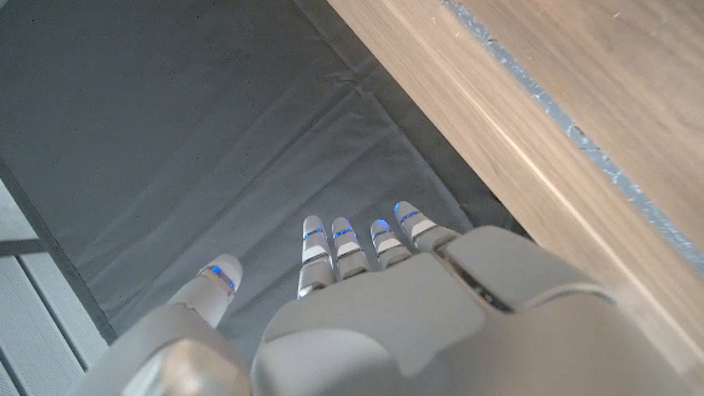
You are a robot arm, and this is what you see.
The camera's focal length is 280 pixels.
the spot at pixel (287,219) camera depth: 57.9 centimetres
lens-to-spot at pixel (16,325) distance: 68.6 centimetres
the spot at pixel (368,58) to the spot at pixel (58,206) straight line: 77.2 centimetres
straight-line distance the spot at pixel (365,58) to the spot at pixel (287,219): 34.3 centimetres
